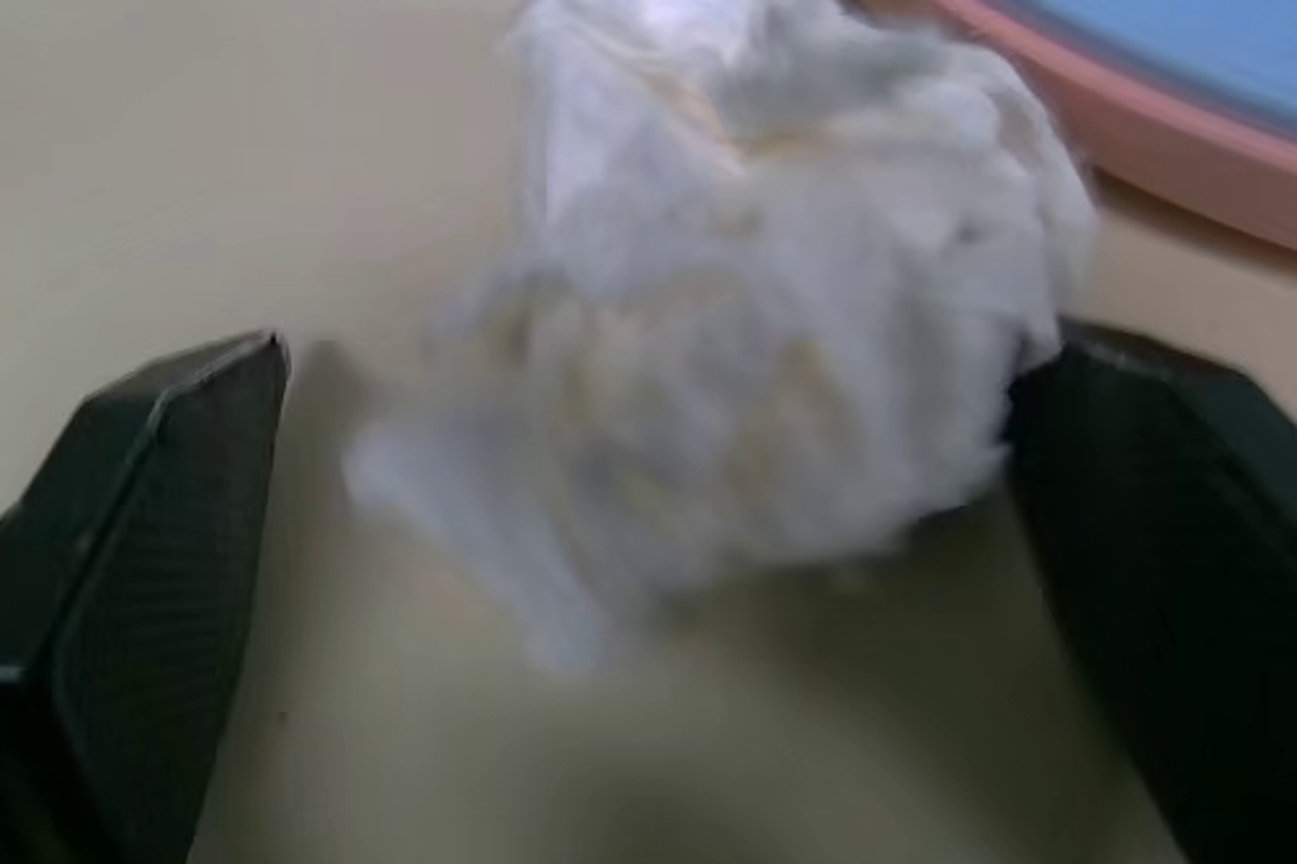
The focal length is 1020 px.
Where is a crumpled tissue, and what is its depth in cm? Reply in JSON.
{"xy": [754, 300], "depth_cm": 7.2}
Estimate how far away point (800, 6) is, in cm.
8.9
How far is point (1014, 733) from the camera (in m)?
0.084
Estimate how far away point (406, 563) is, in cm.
9.6
